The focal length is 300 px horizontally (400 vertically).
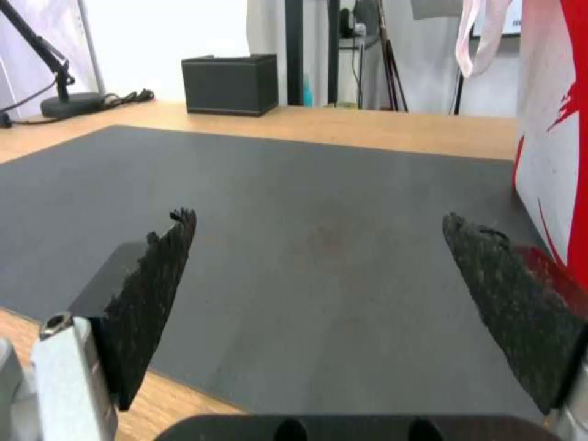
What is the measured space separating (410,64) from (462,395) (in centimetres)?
286.8

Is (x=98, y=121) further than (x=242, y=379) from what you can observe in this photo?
Yes

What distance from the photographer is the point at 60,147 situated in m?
0.569

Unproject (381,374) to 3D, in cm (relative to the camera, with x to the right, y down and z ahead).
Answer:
(5.5, 7.3, 18.8)

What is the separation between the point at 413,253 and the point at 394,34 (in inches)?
108.28

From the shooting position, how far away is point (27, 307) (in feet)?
0.811

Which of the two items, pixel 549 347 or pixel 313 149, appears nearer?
pixel 549 347

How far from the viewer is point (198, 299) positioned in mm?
246

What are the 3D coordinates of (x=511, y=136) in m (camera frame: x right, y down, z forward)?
(0.383, -0.111, 0.525)

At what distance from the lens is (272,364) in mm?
197

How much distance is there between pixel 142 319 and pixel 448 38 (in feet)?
9.686

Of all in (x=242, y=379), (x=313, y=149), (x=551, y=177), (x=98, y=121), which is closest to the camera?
(x=242, y=379)

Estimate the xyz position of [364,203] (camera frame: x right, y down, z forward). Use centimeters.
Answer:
(8.2, -1.5, 35.5)

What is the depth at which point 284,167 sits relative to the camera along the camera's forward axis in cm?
45.2

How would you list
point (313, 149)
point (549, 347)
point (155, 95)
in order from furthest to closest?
point (155, 95) → point (313, 149) → point (549, 347)

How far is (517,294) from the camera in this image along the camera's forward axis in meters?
0.088

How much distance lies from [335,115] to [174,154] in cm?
35.7

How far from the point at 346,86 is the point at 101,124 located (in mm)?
1382

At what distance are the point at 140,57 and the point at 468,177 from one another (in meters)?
0.913

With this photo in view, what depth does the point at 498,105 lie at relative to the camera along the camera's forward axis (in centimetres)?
242.2

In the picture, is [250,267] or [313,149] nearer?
[250,267]

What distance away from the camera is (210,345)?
210 millimetres

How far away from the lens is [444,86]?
8.554ft
